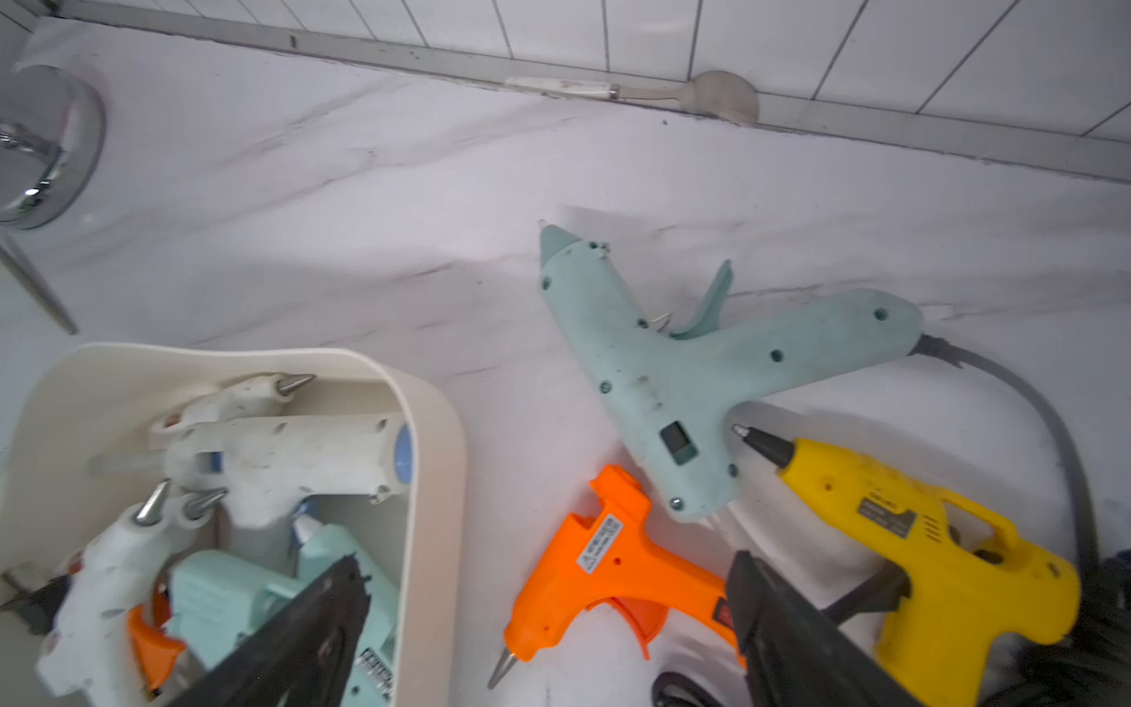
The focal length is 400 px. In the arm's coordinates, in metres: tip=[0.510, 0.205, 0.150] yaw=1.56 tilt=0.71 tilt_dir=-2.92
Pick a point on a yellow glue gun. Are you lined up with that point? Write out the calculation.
Yellow glue gun: at (918, 525)
Spot straight below the gripper: (595, 509)
Offset right in the image ≈ 0.140 m
Offset up in the image ≈ 0.000 m
Image right, in the arm's axes = (cos(yaw), sin(yaw)) = (cos(1.56), sin(1.56)) = (0.011, 1.000)
Image up, in the arm's axes = (-sin(yaw), cos(yaw)) = (-1.000, 0.011)
Move = offset right * image right + offset up * image up = 0.140 * (0.011, 1.000) + 0.000 * (-1.000, 0.011) = (0.002, 0.140) m
Goal = tip + move = (0.510, 0.205) + (0.002, 0.140) = (0.512, 0.345) m
Length of the move = sqrt(0.002^2 + 0.140^2) = 0.140 m
Lined up (within 0.02 m)? 0.140 >= 0.02, so no
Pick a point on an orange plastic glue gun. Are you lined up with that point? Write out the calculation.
Orange plastic glue gun: at (611, 575)
Spot straight below the gripper: (595, 509)
Offset right in the image ≈ 0.008 m
Offset up in the image ≈ -0.028 m
Image right, in the arm's axes = (cos(yaw), sin(yaw)) = (cos(1.56), sin(1.56)) = (0.011, 1.000)
Image up, in the arm's axes = (-sin(yaw), cos(yaw)) = (-1.000, 0.011)
Move = offset right * image right + offset up * image up = 0.008 * (0.011, 1.000) + (-0.028) * (-1.000, 0.011) = (0.028, 0.008) m
Goal = tip + move = (0.510, 0.205) + (0.028, 0.008) = (0.538, 0.213) m
Length of the move = sqrt(0.028^2 + 0.008^2) = 0.029 m
Lined up (within 0.02 m)? 0.029 >= 0.02, so no
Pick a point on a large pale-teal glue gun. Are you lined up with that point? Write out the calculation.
Large pale-teal glue gun: at (667, 373)
Spot straight below the gripper: (595, 509)
Offset right in the image ≈ 0.037 m
Offset up in the image ≈ 0.061 m
Image right, in the arm's axes = (cos(yaw), sin(yaw)) = (cos(1.56), sin(1.56)) = (0.011, 1.000)
Image up, in the arm's axes = (-sin(yaw), cos(yaw)) = (-1.000, 0.011)
Move = offset right * image right + offset up * image up = 0.037 * (0.011, 1.000) + 0.061 * (-1.000, 0.011) = (-0.061, 0.038) m
Goal = tip + move = (0.510, 0.205) + (-0.061, 0.038) = (0.449, 0.243) m
Length of the move = sqrt((-0.061)^2 + 0.038^2) = 0.072 m
Lined up (within 0.02 m)? 0.072 >= 0.02, so no
